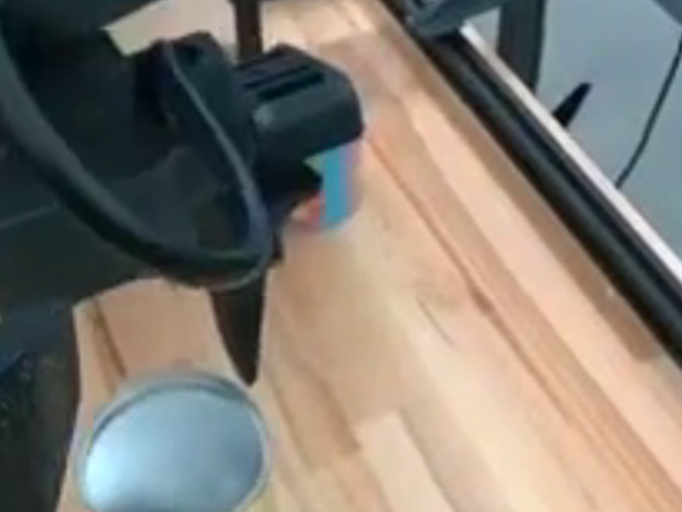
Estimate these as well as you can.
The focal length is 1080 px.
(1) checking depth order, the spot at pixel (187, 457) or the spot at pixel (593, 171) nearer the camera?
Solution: Of the two, the spot at pixel (187, 457) and the spot at pixel (593, 171), the one nearest the camera is the spot at pixel (187, 457).
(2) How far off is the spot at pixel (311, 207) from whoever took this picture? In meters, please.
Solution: The camera's distance to the spot at pixel (311, 207) comes out to 0.567 meters.
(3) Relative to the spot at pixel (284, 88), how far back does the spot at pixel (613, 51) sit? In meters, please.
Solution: How much farther the spot at pixel (613, 51) is than the spot at pixel (284, 88) from the camera: 1.755 meters.
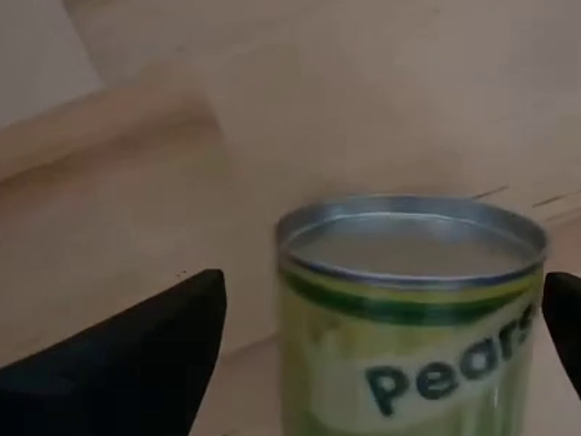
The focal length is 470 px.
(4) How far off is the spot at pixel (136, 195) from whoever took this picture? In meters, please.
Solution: The camera's distance to the spot at pixel (136, 195) comes out to 0.149 meters.
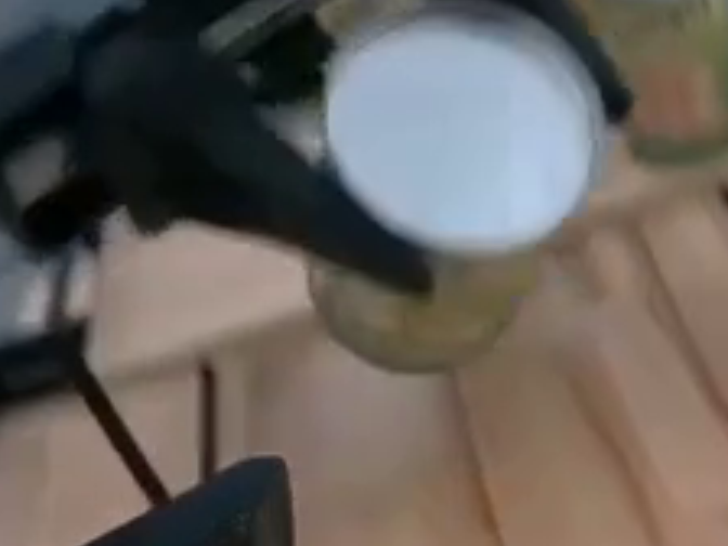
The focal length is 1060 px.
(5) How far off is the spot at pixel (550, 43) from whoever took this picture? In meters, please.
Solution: The camera's distance to the spot at pixel (550, 43) comes out to 0.270 meters.
